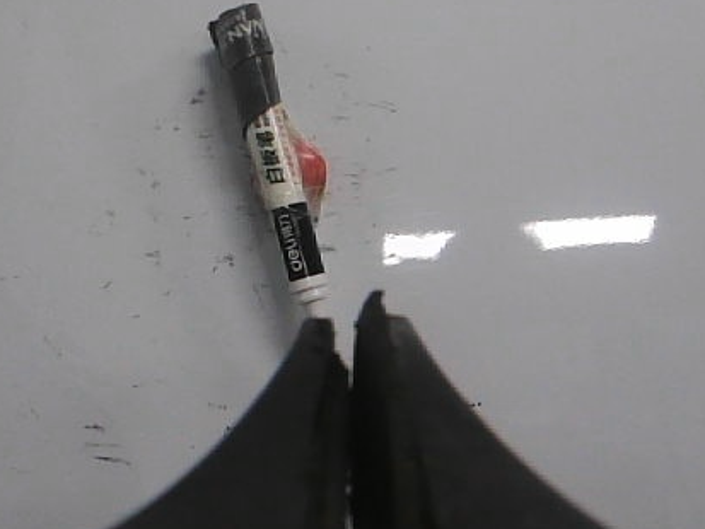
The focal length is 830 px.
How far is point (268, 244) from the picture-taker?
33.4 cm

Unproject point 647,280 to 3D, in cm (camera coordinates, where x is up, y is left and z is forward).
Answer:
(-0.6, -12.0, 34.1)

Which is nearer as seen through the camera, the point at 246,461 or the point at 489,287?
the point at 246,461

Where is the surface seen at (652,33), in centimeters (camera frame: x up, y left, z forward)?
(9.7, -12.6, 34.5)

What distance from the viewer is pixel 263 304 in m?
0.333

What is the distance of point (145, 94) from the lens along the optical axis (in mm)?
333

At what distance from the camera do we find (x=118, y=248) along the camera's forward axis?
330 mm

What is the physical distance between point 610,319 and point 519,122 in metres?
0.088

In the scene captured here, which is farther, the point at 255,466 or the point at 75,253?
the point at 75,253

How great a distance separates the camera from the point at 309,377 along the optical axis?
0.106 metres

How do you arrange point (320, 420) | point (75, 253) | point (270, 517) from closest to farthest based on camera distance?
point (270, 517) → point (320, 420) → point (75, 253)

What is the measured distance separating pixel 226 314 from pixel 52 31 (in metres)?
0.134

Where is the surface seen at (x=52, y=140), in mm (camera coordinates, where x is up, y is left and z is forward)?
(49, 119, 332)

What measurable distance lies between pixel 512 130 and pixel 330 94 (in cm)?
7.7

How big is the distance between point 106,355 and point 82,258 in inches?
1.53

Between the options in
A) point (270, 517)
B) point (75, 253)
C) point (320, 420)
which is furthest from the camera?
point (75, 253)

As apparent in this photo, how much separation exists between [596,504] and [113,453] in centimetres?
18.7

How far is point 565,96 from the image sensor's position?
1.124ft

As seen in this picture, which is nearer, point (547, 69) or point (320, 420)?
point (320, 420)

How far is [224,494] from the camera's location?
79 millimetres

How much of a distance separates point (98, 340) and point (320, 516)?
0.270 m

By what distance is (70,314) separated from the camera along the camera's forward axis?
1.079ft

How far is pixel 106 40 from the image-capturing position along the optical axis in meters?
0.334
